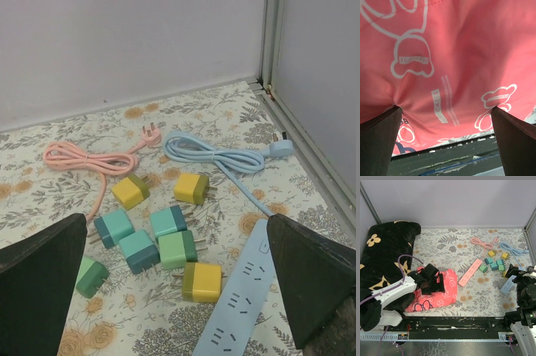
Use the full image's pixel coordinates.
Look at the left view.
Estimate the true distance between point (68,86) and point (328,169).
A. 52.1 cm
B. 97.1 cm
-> A
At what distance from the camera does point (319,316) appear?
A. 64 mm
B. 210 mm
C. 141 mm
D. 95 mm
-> D
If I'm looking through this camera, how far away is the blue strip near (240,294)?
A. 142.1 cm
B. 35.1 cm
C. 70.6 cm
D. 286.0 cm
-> B
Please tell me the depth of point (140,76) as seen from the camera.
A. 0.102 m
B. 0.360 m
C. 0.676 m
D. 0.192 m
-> C
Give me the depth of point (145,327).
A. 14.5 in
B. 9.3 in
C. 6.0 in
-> A
